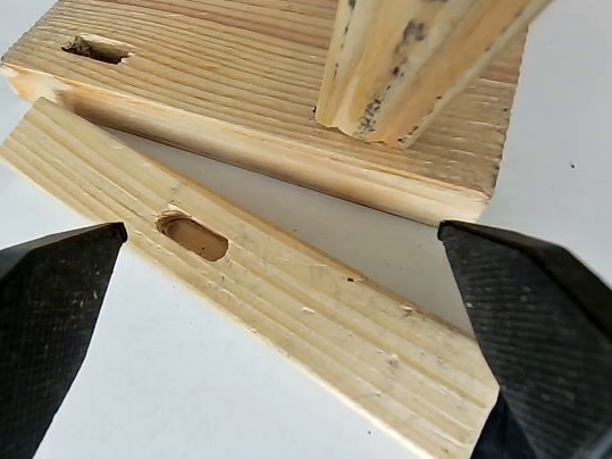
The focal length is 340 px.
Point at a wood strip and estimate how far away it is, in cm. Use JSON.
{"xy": [395, 362], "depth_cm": 10.2}
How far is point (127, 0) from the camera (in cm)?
18.8
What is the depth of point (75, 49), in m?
0.177
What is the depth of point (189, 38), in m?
0.167
